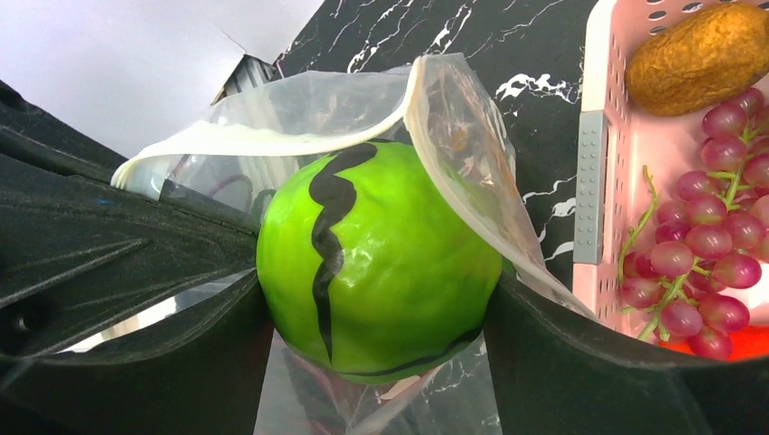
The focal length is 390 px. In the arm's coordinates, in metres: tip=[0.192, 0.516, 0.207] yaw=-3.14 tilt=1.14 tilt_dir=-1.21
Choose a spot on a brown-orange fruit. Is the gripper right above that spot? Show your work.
Brown-orange fruit: pixel (698, 59)
Spot straight below the gripper: (527, 275)
Gap right in the image: about 0.110 m
Gap up in the image: about 0.105 m
Image right, in the arm's axes = (cos(yaw), sin(yaw)) = (cos(-3.14), sin(-3.14)) = (-1.000, -0.002)
Image up, in the arm's axes = (-sin(yaw), cos(yaw)) = (0.002, -1.000)
Move = gap right * image right + gap up * image up = 0.110 * (-1.000, -0.002) + 0.105 * (0.002, -1.000) = (-0.110, -0.105) m
Target = tip + move = (0.192, 0.516) + (-0.110, -0.105) = (0.082, 0.411) m
Distance to move = sqrt((-0.110)^2 + (-0.105)^2) = 0.152 m
Lined up (within 0.02 m)? 0.152 >= 0.02, so no
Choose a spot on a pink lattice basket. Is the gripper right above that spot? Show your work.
Pink lattice basket: pixel (598, 109)
Spot straight below the gripper: (527, 275)
Gap right in the image: about 0.067 m
Gap up in the image: about 0.083 m
Image right, in the arm's axes = (cos(yaw), sin(yaw)) = (cos(-3.14), sin(-3.14)) = (-1.000, -0.002)
Image up, in the arm's axes = (-sin(yaw), cos(yaw)) = (0.002, -1.000)
Move = gap right * image right + gap up * image up = 0.067 * (-1.000, -0.002) + 0.083 * (0.002, -1.000) = (-0.067, -0.083) m
Target = tip + move = (0.192, 0.516) + (-0.067, -0.083) = (0.125, 0.433) m
Distance to move = sqrt((-0.067)^2 + (-0.083)^2) = 0.107 m
Lined up (within 0.02 m)? 0.107 >= 0.02, so no
